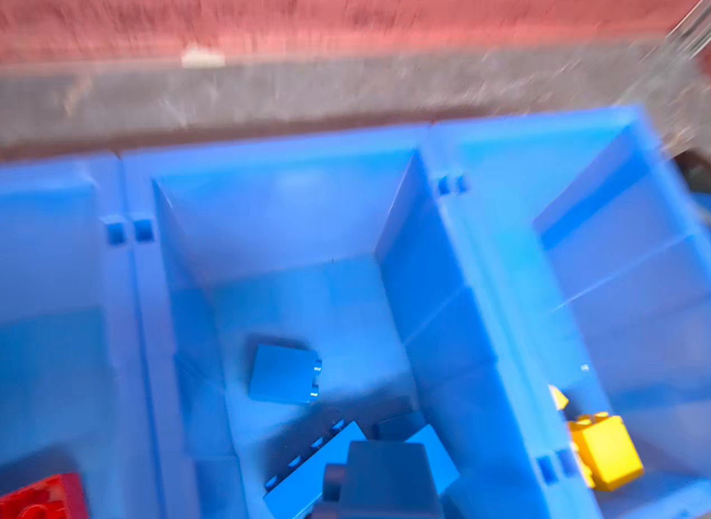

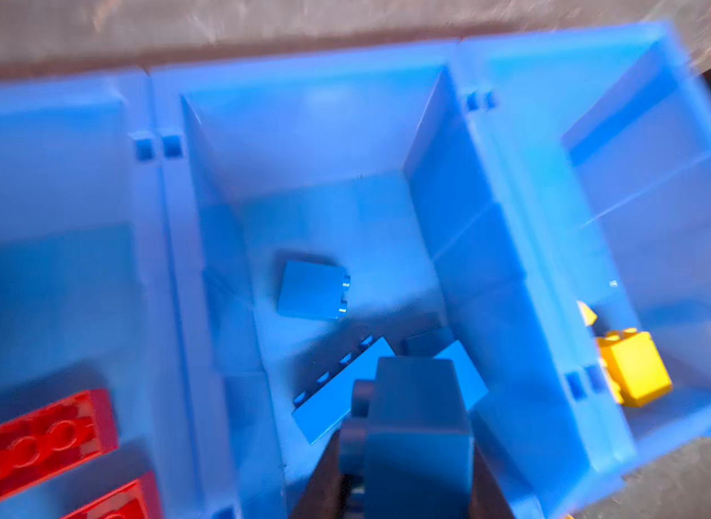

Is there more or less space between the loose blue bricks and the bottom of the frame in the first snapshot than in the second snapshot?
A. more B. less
B
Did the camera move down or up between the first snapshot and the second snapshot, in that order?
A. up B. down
B
